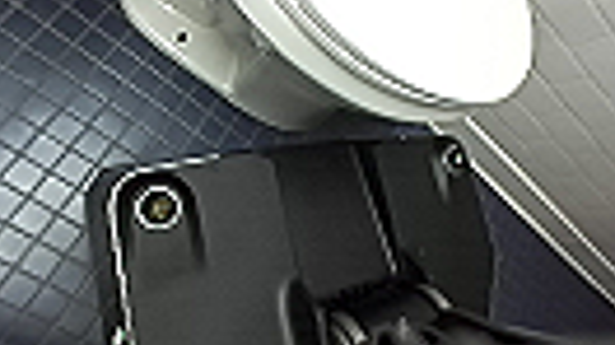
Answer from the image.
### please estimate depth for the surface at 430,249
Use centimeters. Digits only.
70.3

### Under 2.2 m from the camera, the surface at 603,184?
yes

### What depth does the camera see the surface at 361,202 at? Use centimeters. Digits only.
70.7

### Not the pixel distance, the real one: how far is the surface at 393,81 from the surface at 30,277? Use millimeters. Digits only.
652

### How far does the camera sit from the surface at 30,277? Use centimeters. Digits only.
68.8

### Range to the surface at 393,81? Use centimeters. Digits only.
50.7

